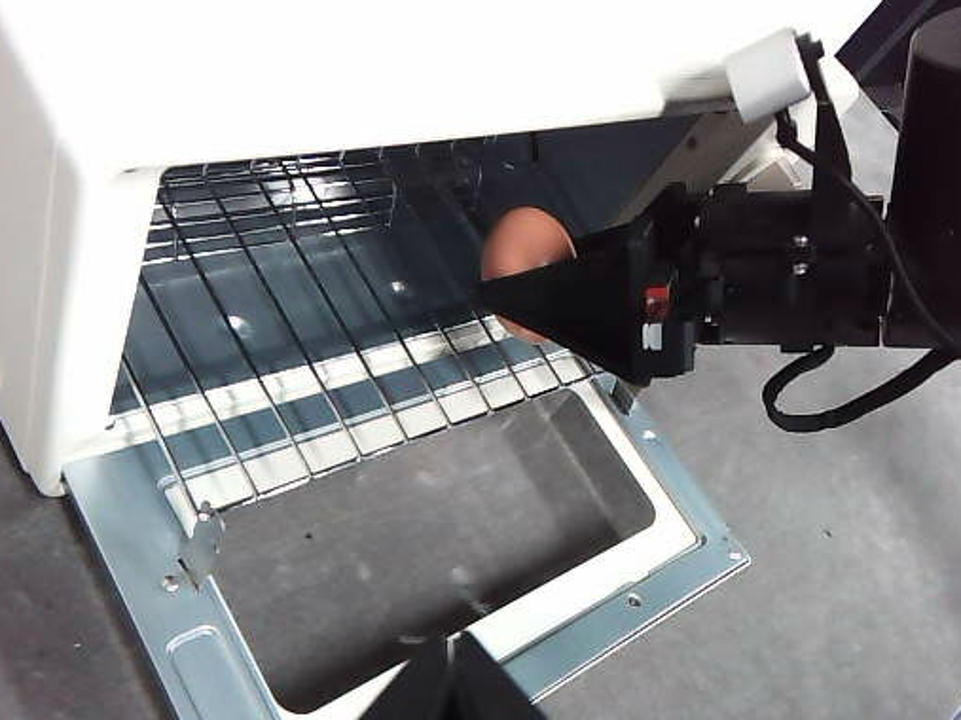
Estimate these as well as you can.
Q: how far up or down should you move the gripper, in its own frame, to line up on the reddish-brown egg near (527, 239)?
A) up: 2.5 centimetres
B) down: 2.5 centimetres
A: A
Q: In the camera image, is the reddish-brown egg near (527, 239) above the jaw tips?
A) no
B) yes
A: B
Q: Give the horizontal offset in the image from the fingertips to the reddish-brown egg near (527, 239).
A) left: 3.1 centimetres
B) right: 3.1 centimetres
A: B
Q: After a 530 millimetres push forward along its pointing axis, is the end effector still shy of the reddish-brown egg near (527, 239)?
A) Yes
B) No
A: B
